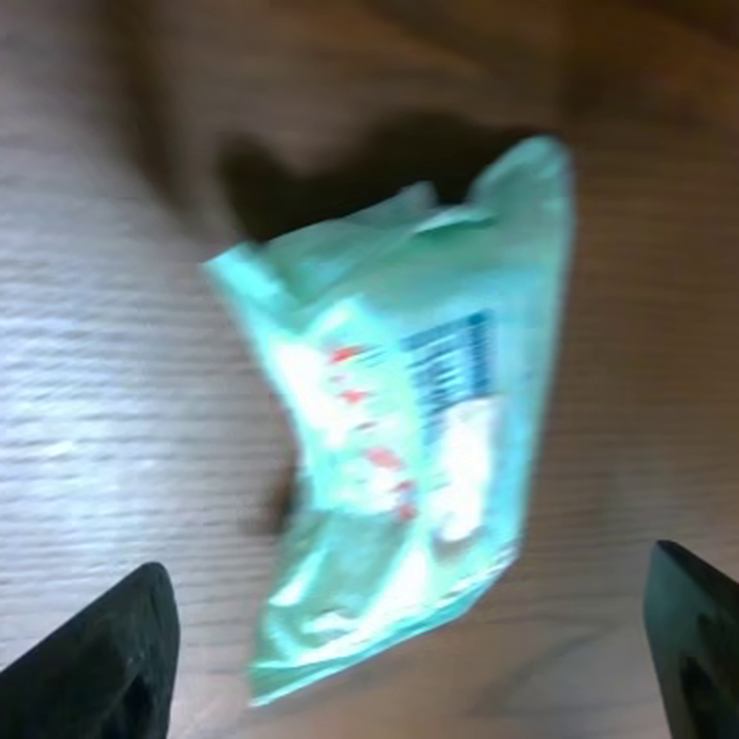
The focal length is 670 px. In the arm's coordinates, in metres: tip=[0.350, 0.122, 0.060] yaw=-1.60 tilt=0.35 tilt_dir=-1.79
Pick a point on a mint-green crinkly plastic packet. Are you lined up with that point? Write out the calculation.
Mint-green crinkly plastic packet: at (401, 411)
Going straight down, the gripper lands at: (316, 439)
Error right in the picture ~ 0.016 m
Error up in the picture ~ 0.007 m
Picture right, in the arm's axes = (cos(yaw), sin(yaw)) = (cos(-1.60), sin(-1.60)) = (-0.029, -1.000)
Picture up, in the arm's axes = (-sin(yaw), cos(yaw)) = (1.000, -0.029)
Move = error right * picture right + error up * picture up = 0.016 * (-0.029, -1.000) + 0.007 * (1.000, -0.029) = (0.007, -0.016) m
Target = tip + move = (0.350, 0.122) + (0.007, -0.016) = (0.357, 0.106) m
Distance to move = sqrt(0.007**2 + (-0.016)**2) = 0.017 m
Lined up (within 0.02 m)? 0.017 < 0.02, so yes
